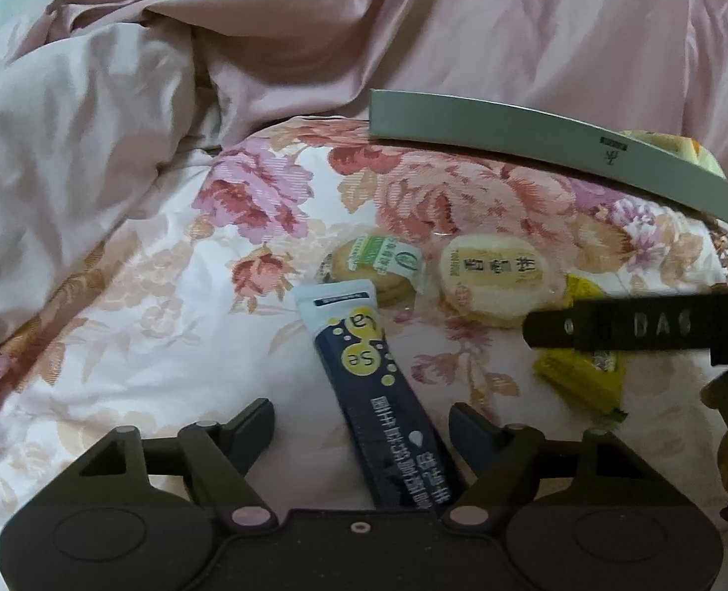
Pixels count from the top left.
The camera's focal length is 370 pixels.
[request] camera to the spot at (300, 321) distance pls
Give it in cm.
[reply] About 20.7 cm
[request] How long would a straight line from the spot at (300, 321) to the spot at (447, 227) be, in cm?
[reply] About 12.6 cm
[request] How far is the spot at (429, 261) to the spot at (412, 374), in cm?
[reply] About 8.8 cm
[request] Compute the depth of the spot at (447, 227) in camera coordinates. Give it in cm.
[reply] About 25.9 cm
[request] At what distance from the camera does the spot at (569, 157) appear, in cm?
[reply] About 22.9 cm
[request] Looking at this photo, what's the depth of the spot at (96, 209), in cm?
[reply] About 21.4 cm
